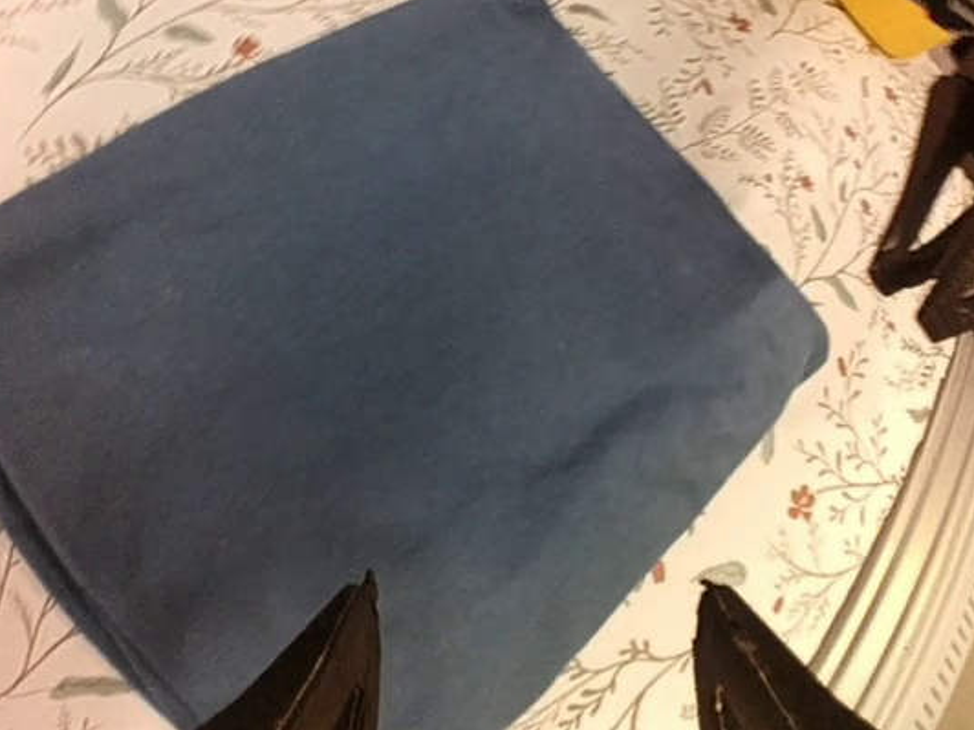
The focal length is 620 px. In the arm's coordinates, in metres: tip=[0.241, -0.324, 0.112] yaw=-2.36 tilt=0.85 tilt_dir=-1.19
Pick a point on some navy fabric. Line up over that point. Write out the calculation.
Navy fabric: pixel (396, 308)
Where the gripper would land: (413, 561)
Error right in the picture ≈ -0.007 m
Error up in the picture ≈ 0.078 m
Picture right, in the arm's axes = (cos(yaw), sin(yaw)) = (cos(-2.36), sin(-2.36)) = (-0.710, -0.704)
Picture up, in the arm's axes = (-sin(yaw), cos(yaw)) = (0.704, -0.710)
Move = error right × picture right + error up × picture up = -0.007 × (-0.710, -0.704) + 0.078 × (0.704, -0.710) = (0.060, -0.050) m
Goal = tip + move = (0.241, -0.324) + (0.060, -0.050) = (0.301, -0.374) m
Distance to move = √(0.060² + (-0.050)²) = 0.078 m
Lined up before the move (within 0.02 m)? 0.078 ≥ 0.02, so no
